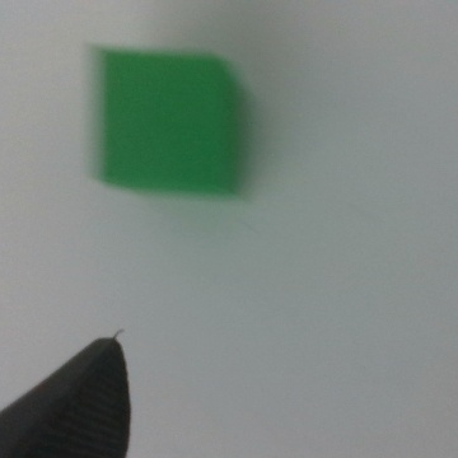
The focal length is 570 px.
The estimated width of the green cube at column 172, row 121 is 4.9 cm.
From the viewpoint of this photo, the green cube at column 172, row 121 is 20.5 cm away.
